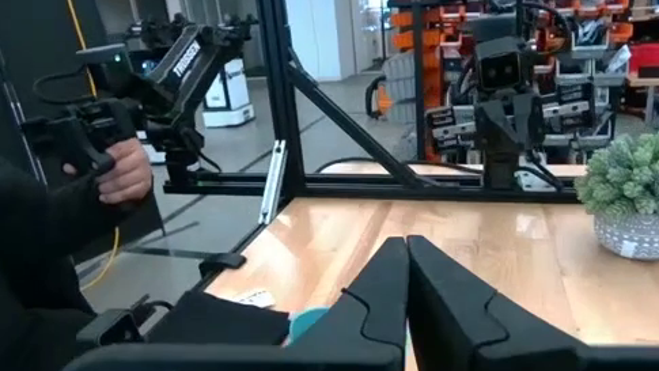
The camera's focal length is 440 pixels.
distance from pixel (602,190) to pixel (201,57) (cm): 74
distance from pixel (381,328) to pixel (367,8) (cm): 513
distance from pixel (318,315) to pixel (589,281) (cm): 31
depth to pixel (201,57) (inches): 34
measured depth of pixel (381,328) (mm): 61
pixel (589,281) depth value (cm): 46
